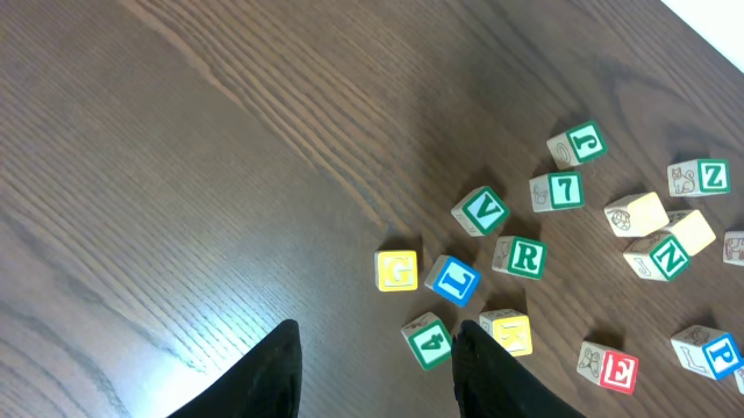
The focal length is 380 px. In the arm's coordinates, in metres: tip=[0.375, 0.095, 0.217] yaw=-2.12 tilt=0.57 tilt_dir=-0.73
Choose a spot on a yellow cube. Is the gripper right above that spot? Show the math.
Yellow cube: pixel (396, 268)
Going straight down, the gripper lands at: (341, 277)
Gap right in the image ≈ 0.041 m
Gap up in the image ≈ 0.009 m
Image right, in the arm's axes = (cos(yaw), sin(yaw)) = (cos(-2.12), sin(-2.12)) = (-0.522, -0.853)
Image up, in the arm's axes = (-sin(yaw), cos(yaw)) = (0.853, -0.522)
Move = gap right × image right + gap up × image up = 0.041 × (-0.522, -0.853) + 0.009 × (0.853, -0.522) = (-0.014, -0.040) m
Goal = tip + move = (0.375, 0.095) + (-0.014, -0.040) = (0.361, 0.055) m
Distance to move = √((-0.014)² + (-0.040)²) = 0.042 m
Lined up (within 0.02 m)? 0.042 ≥ 0.02, so no
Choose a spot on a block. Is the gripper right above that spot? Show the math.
Block: pixel (636, 214)
Going straight down, the gripper lands at: (341, 277)
Gap right in the image ≈ 0.243 m
Gap up in the image ≈ 0.055 m
Image right, in the arm's axes = (cos(yaw), sin(yaw)) = (cos(-2.12), sin(-2.12)) = (-0.522, -0.853)
Image up, in the arm's axes = (-sin(yaw), cos(yaw)) = (0.853, -0.522)
Move = gap right × image right + gap up × image up = 0.243 × (-0.522, -0.853) + 0.055 × (0.853, -0.522) = (-0.080, -0.236) m
Goal = tip + move = (0.375, 0.095) + (-0.080, -0.236) = (0.295, -0.141) m
Distance to move = √((-0.080)² + (-0.236)²) = 0.249 m
Lined up (within 0.02 m)? 0.249 ≥ 0.02, so no
